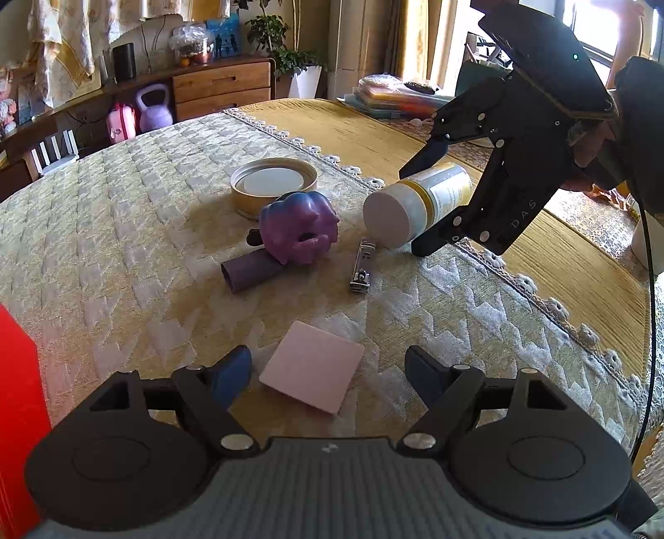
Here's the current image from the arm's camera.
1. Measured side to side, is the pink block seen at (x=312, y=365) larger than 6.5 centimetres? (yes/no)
no
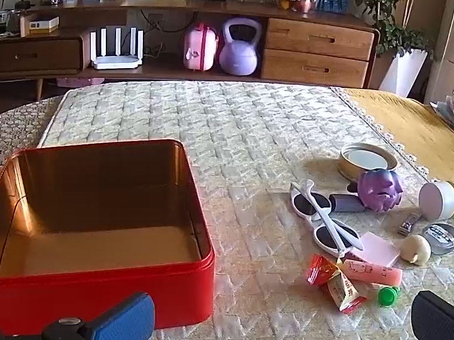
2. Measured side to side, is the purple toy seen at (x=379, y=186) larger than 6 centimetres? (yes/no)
no
